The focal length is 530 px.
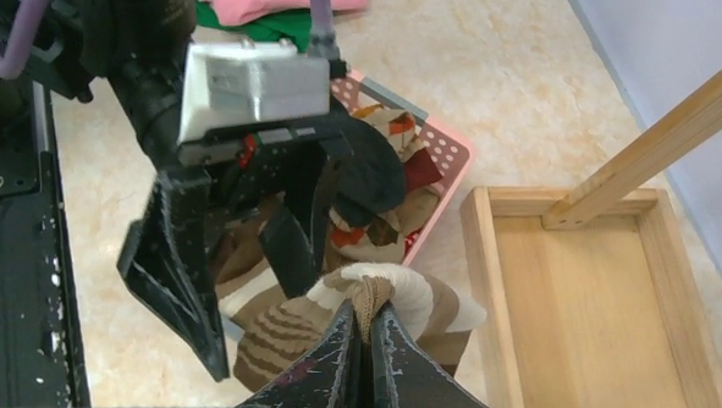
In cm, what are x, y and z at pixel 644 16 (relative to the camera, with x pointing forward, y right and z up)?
(70.0, 37.9, 25.0)

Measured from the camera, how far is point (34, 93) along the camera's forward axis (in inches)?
23.66

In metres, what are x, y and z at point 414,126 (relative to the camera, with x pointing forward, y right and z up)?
(0.550, 0.056, 0.079)

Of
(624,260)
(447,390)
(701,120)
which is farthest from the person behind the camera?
(624,260)

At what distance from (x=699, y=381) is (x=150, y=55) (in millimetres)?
583

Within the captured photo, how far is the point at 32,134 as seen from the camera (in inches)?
22.58

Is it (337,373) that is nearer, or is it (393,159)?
(337,373)

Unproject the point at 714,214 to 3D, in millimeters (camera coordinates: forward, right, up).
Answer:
(643, 446, -13)

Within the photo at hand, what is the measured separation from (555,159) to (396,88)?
219 millimetres

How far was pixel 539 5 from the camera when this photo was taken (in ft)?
2.546

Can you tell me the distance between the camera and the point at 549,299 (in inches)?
22.45

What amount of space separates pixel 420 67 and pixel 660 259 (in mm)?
373

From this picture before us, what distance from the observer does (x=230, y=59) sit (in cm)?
22.4

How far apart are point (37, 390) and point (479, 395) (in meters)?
0.414

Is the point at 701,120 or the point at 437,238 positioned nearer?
the point at 701,120

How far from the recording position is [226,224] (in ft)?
1.025

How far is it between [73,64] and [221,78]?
137 mm

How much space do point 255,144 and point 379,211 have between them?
0.248 meters

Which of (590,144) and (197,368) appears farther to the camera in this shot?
(590,144)

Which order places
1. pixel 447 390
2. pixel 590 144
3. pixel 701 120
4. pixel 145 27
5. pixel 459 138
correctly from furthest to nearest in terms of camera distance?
pixel 590 144 > pixel 459 138 > pixel 701 120 > pixel 145 27 > pixel 447 390

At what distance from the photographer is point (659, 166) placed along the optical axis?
0.476m

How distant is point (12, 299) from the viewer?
503 millimetres

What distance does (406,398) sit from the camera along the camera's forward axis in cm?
7.8
